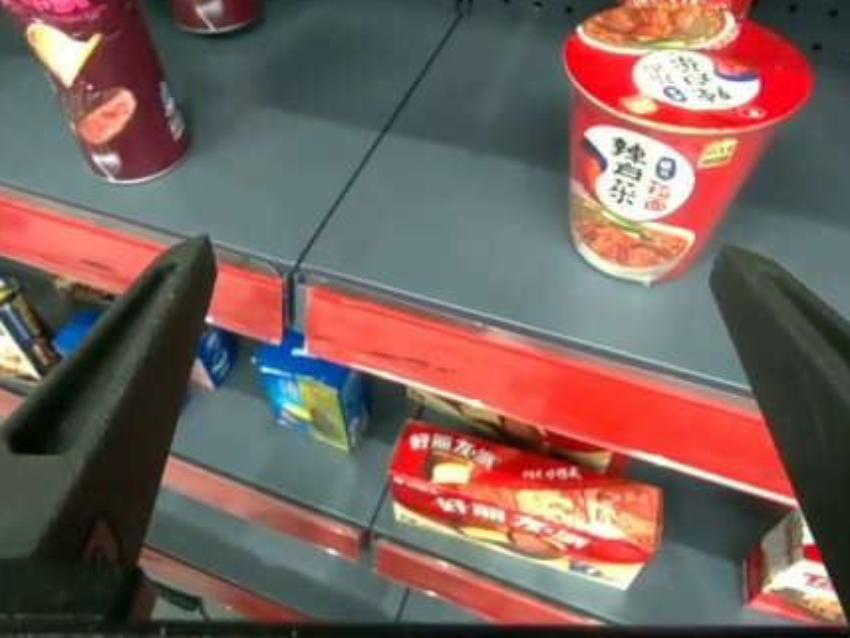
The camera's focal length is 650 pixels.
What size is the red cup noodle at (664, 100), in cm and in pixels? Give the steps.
Real size ≈ 12.6 cm
Opposite edges: (572, 233), (728, 10)
Size in pixels = √((728 - 572)² + (233 - 10)²) = 272 px
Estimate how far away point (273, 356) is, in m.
0.656
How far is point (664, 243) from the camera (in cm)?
31.1
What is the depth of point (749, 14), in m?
0.454
